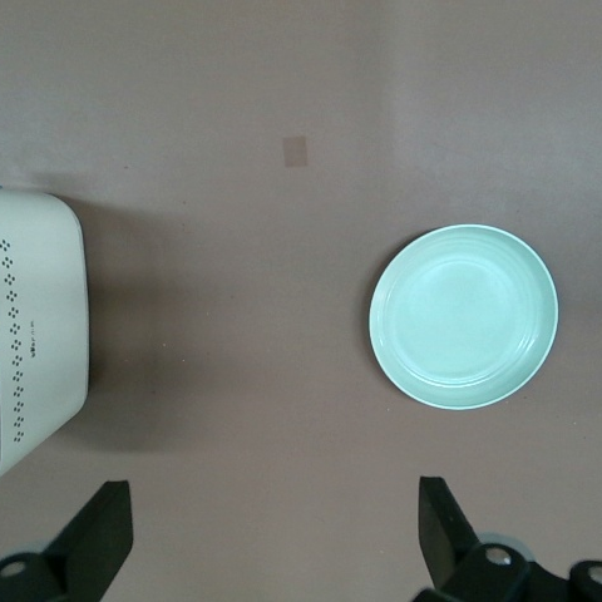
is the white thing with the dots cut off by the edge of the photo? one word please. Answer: yes
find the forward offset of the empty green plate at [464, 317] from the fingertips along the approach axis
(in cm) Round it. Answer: About 36 centimeters
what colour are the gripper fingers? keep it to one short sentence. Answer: the gripper fingers are black.
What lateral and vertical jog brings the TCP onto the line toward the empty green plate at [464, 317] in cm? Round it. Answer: Right by 18 centimeters, then up by 2 centimeters
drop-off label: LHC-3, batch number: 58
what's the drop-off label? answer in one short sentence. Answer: the drop-off label is LHC-3.
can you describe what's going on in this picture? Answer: a round, pale green plate sits empty on a plain greyish-brown surface. a white object with rounded corners and rows of small dark dots pokes in from the left. two black gripper fingers show at the bottom.
